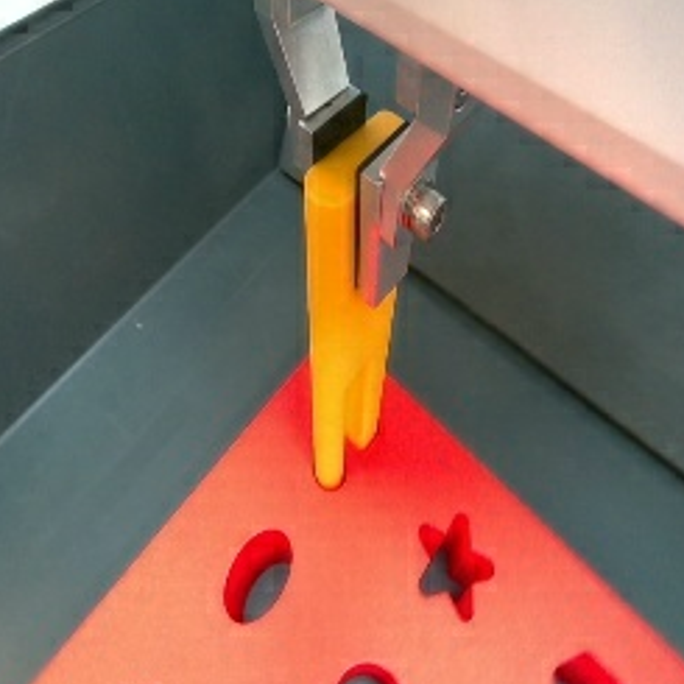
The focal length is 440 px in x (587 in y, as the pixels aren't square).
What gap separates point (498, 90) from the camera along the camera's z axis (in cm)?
7.2

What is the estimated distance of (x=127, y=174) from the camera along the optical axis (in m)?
0.307

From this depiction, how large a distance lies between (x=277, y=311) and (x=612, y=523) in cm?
25.2

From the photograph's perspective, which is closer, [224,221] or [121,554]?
[121,554]

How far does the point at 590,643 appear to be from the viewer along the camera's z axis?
0.649 ft

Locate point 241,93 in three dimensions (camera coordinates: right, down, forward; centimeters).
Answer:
(-8.4, -15.5, 35.9)

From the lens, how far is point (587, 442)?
297 millimetres

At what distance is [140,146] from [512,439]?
303 mm

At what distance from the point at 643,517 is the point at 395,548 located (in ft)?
0.573

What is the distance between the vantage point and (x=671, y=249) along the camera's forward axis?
275 mm

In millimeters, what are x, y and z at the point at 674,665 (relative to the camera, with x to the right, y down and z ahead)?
(147, 108, 195)

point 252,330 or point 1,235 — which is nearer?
point 1,235

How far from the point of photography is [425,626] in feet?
0.655

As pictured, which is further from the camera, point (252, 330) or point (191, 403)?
point (252, 330)

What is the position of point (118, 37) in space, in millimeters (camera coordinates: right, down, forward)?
(-145, -148, 278)

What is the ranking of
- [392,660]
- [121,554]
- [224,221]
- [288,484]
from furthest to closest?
1. [224,221]
2. [121,554]
3. [288,484]
4. [392,660]

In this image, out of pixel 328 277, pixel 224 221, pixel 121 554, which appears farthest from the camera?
pixel 224 221

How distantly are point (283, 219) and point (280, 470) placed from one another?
0.204 meters

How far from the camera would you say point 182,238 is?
0.357 meters

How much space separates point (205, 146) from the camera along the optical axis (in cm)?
34.8

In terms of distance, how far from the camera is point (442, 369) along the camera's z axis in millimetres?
320

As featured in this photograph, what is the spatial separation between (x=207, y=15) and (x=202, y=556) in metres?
0.283

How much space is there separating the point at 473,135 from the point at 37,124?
0.289 meters
